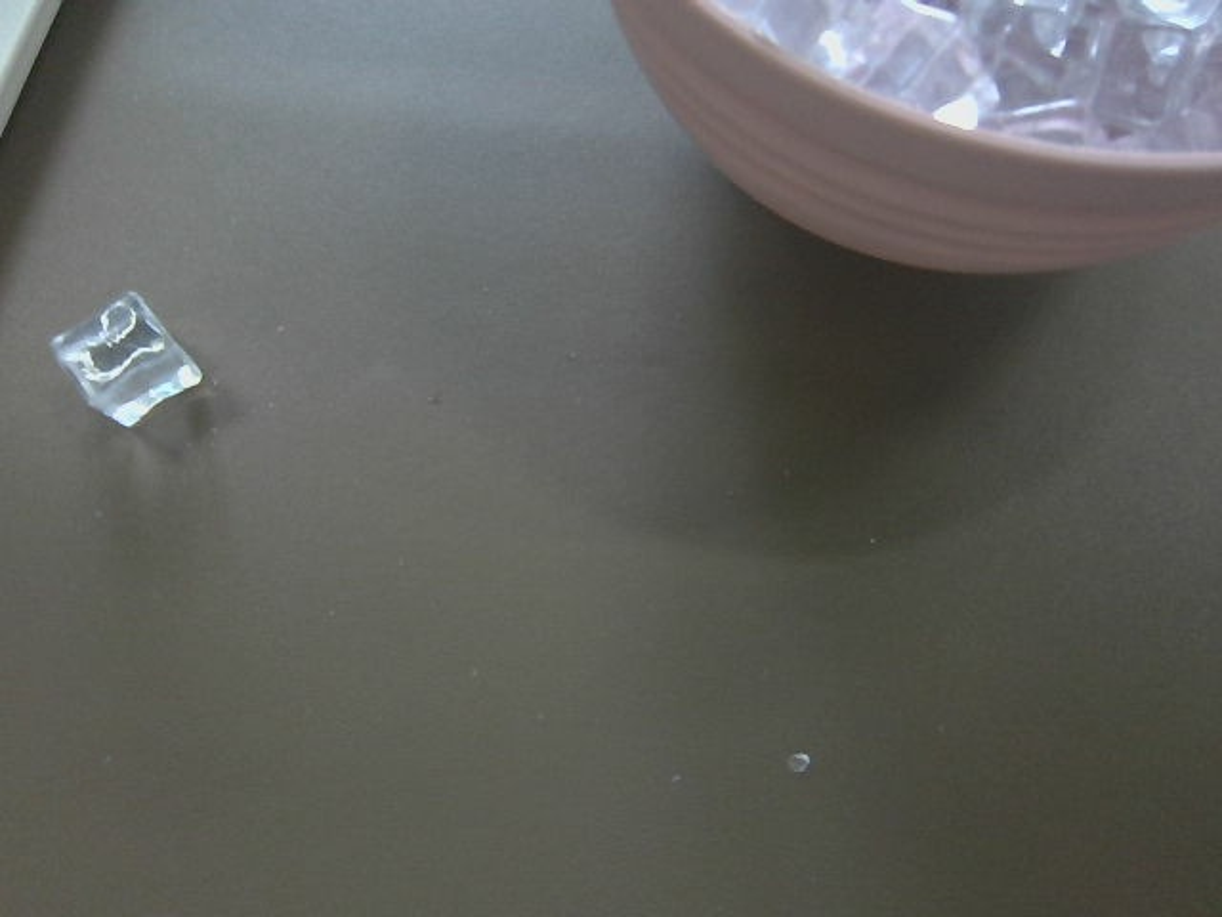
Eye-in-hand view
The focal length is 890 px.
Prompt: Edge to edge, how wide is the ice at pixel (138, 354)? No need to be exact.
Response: About 2 centimetres.

